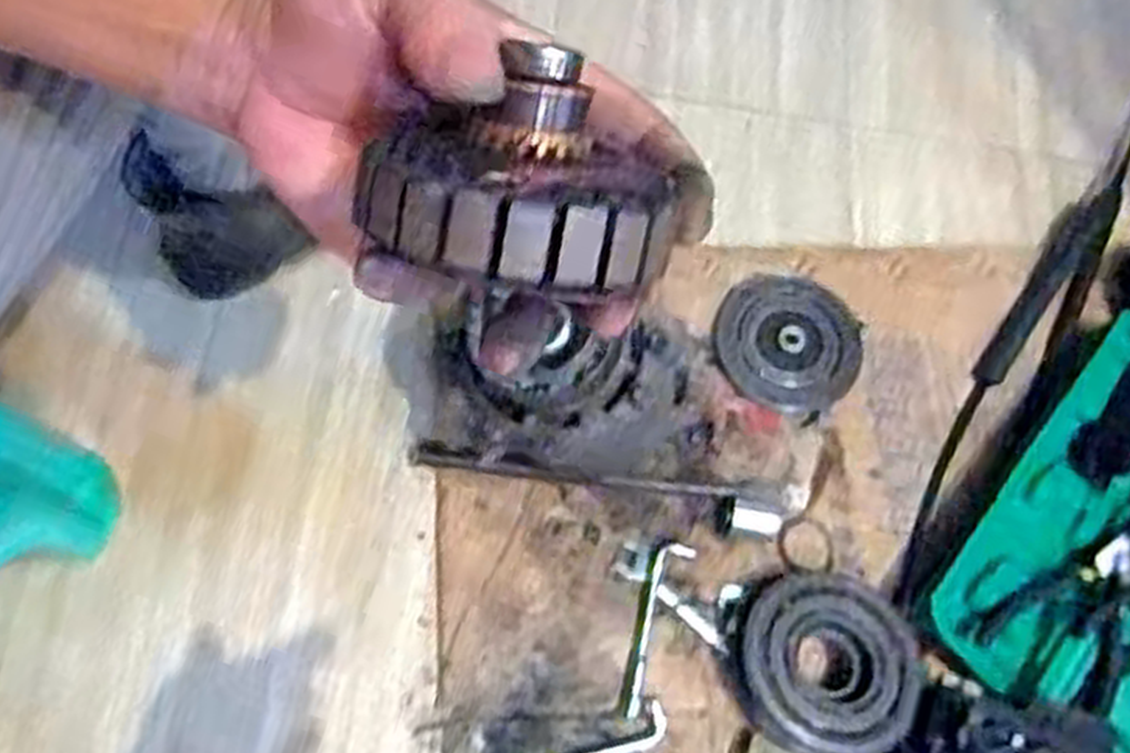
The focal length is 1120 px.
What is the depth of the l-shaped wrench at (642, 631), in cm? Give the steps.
Edge pixels: (677, 540), (619, 717)
Real size across the view: about 12.3 cm
Size in the image = sqrt((677 - 619)^2 + (717 - 540)^2) = 186 px
Depth = focal length * real size / size in the image = 1120 * 12.3 / 186 = 74.1 cm
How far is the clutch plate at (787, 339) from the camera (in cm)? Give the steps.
Edge pixels: (710, 347), (864, 347)
Real size across the view: about 11.4 cm
Size in the image = 864 - 710 = 154 px
Depth = focal length * real size / size in the image = 1120 * 11.4 / 154 = 82.9 cm
